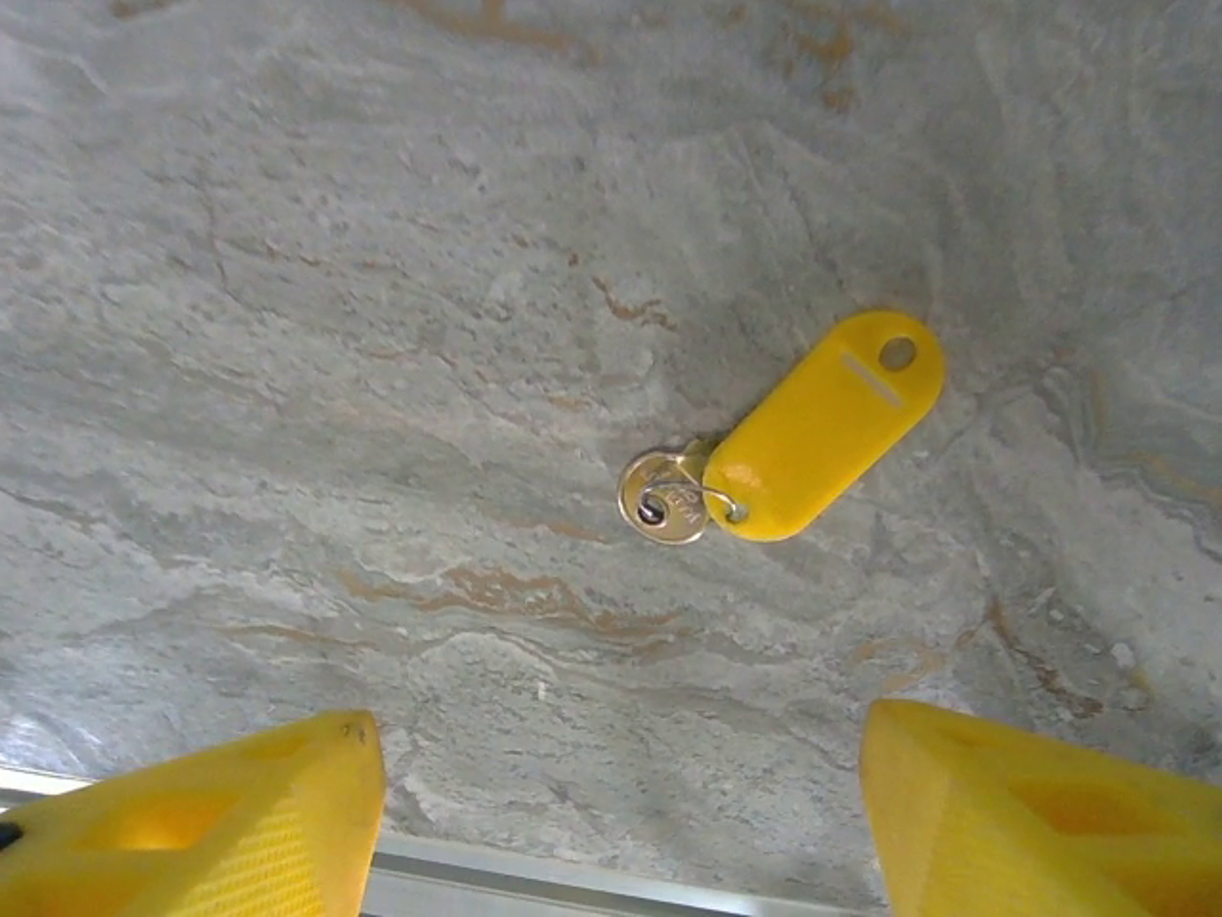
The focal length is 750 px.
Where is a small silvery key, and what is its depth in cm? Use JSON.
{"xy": [663, 497], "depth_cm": 14.1}
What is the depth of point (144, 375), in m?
0.150
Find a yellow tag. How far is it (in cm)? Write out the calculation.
Pixel: (825, 425)
Endpoints: (723, 527), (924, 325)
Apparent size = sqrt((924 - 723)^2 + (527 - 325)^2) = 285 px
Physical size: about 4.9 cm
Depth = focal length * physical size / apparent size = 750 * 4.9 / 285 = 12.9 cm
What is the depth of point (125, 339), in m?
0.147
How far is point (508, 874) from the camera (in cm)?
20.1
